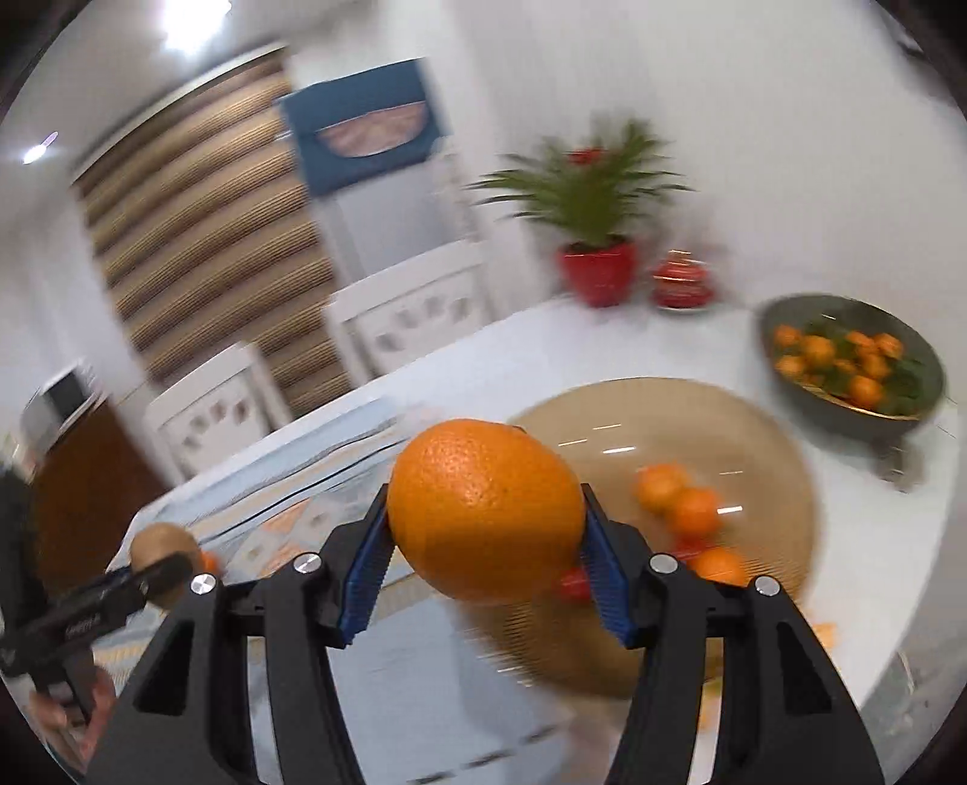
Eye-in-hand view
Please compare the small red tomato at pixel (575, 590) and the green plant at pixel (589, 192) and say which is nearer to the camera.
the small red tomato
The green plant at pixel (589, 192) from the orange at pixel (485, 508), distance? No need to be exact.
59 cm
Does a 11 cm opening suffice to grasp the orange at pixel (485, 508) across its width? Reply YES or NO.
YES
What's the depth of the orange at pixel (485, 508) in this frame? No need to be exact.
10 cm
